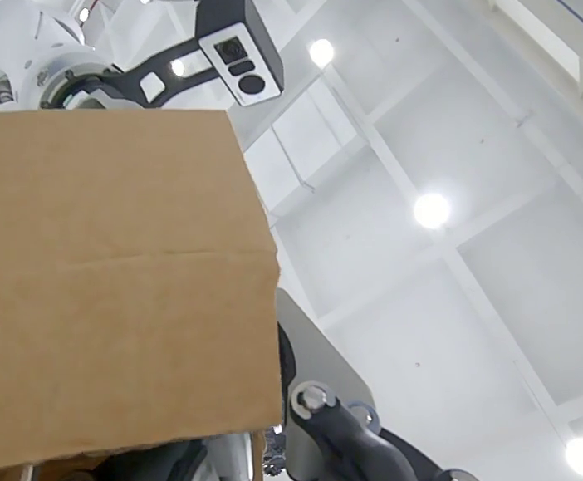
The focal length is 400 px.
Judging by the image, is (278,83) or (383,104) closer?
(278,83)

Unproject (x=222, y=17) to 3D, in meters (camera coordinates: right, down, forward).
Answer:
(-0.041, -0.131, 0.248)

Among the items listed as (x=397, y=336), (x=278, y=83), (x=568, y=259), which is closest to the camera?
(x=278, y=83)

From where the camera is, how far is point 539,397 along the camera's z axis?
4262 millimetres

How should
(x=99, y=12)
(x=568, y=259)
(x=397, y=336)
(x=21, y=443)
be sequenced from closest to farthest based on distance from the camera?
(x=21, y=443)
(x=568, y=259)
(x=397, y=336)
(x=99, y=12)

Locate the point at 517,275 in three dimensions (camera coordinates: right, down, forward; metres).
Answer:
(2.524, 0.388, 4.518)

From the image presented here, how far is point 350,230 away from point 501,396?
9.120ft

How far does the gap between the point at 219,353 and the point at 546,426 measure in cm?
541.1

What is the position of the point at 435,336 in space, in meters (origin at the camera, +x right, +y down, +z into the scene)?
(1.765, 1.174, 4.841)

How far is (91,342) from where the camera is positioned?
0.223 ft

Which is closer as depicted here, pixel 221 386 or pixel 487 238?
pixel 221 386

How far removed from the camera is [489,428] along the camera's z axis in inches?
175.56

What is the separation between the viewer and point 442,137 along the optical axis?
200.55 inches

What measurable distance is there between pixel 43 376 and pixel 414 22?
6516 mm

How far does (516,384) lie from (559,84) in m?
3.254

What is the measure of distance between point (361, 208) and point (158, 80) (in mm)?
5474

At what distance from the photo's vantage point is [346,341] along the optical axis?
5.393 m

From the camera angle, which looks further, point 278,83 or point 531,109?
point 531,109

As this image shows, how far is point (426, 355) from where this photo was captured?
4869 millimetres

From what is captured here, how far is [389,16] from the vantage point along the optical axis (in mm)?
5889

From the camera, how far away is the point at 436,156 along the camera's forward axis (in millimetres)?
5117

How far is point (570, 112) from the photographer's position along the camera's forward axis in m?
4.441

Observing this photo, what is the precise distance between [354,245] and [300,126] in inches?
85.91
